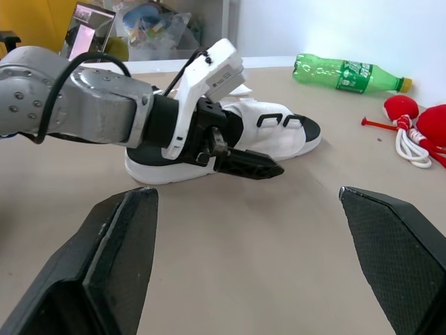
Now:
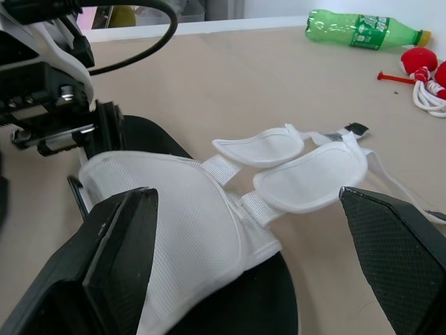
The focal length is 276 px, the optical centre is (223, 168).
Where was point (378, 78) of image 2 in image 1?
[362, 124]
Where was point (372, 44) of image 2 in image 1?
[357, 88]
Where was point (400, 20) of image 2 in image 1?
[382, 67]
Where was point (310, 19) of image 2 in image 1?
[297, 62]
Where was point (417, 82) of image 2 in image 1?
[400, 129]
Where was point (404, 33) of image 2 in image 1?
[387, 80]
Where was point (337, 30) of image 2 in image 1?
[323, 73]
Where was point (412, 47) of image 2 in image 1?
[394, 93]
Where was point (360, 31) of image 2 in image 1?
[345, 75]
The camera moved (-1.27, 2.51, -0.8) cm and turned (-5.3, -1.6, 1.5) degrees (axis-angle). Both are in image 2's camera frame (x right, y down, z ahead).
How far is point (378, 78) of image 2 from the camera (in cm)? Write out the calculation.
In image 1: (362, 124)
Lens distortion: small
Without the rotation = (362, 124) rotated by (5.3, 1.6, -1.5) degrees = (373, 93)
Parallax in y = 93 − 78 = 15 px
Pixels from centre = 93 − 168 = -75 px
Depth = (focal length × move down − pixels from centre × move ahead) / parallax = (276 × 2.51 − (-75) × (-0.8)) / 15 = (692.76 − 60) / 15 = 632.76 / 15 = 42.2 cm
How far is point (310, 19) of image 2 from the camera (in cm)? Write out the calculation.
In image 1: (297, 62)
Lens distortion: small
Without the rotation = (297, 62) rotated by (5.3, 1.6, -1.5) degrees = (305, 28)
Parallax in y = 28 − 19 = 9 px, too small to triangulate
Estimated depth ≈ 57.2 cm
